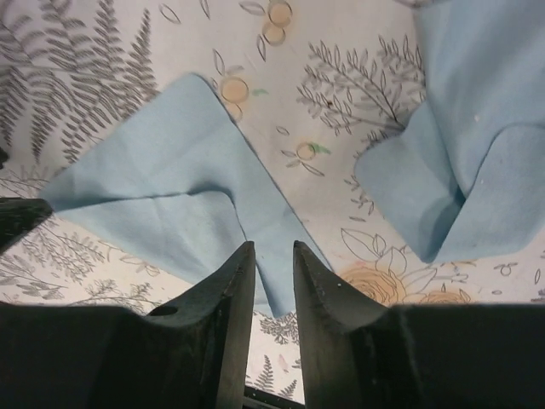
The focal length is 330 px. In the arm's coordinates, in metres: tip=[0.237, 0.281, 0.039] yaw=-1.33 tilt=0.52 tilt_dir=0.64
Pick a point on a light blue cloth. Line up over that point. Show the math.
Light blue cloth: pixel (174, 189)
Where the gripper would land: (284, 223)
Offset right in the picture ≈ -0.059 m
Offset up in the picture ≈ 0.016 m
Picture right, in the arm's axes = (cos(yaw), sin(yaw)) = (cos(-1.33), sin(-1.33)) = (0.238, -0.971)
Picture up, in the arm's axes = (-sin(yaw), cos(yaw)) = (0.971, 0.238)
Move = offset right × picture right + offset up × picture up = -0.059 × (0.238, -0.971) + 0.016 × (0.971, 0.238) = (0.001, 0.061) m
Goal = tip + move = (0.237, 0.281) + (0.001, 0.061) = (0.238, 0.342) m
Distance to move = √(0.001² + 0.061²) = 0.061 m
Lined up before the move (within 0.02 m)? 0.061 ≥ 0.02, so no
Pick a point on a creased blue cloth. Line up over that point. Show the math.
Creased blue cloth: pixel (456, 183)
Where the gripper would land: (284, 223)
Offset right in the picture ≈ 0.077 m
Offset up in the picture ≈ 0.029 m
Picture right, in the arm's axes = (cos(yaw), sin(yaw)) = (cos(-1.33), sin(-1.33)) = (0.238, -0.971)
Picture up, in the arm's axes = (-sin(yaw), cos(yaw)) = (0.971, 0.238)
Move = offset right × picture right + offset up × picture up = 0.077 × (0.238, -0.971) + 0.029 × (0.971, 0.238) = (0.046, -0.068) m
Goal = tip + move = (0.237, 0.281) + (0.046, -0.068) = (0.283, 0.213) m
Distance to move = √(0.046² + (-0.068)²) = 0.082 m
Lined up before the move (within 0.02 m)? 0.082 ≥ 0.02, so no
